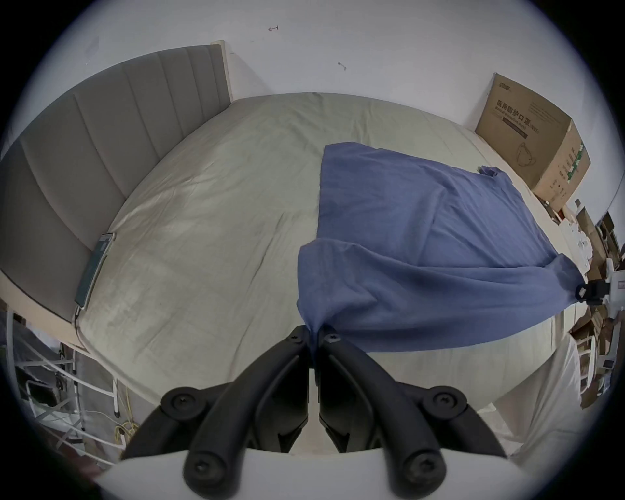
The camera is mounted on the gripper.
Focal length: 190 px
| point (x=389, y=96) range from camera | 709 millimetres |
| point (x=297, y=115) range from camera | 477 millimetres |
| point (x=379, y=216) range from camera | 241 millimetres |
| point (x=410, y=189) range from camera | 274 millimetres |
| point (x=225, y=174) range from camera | 302 millimetres |
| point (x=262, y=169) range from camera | 304 millimetres |
